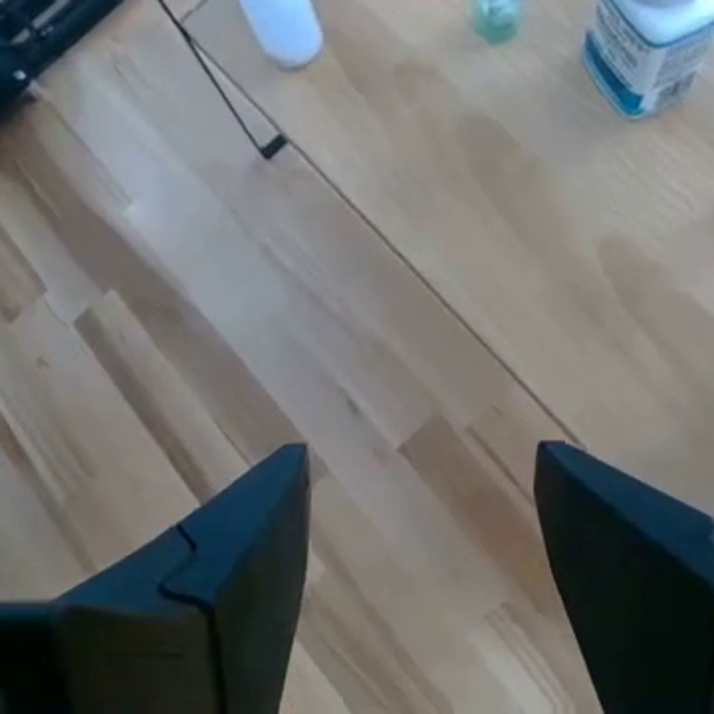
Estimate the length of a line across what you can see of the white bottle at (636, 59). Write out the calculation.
Real span ≈ 5.5 cm
Edges: (586, 59), (703, 59)
Span in pixels = 703 − 586 = 117 px
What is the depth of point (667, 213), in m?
0.297
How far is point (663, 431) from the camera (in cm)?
27.5
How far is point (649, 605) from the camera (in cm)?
7.1
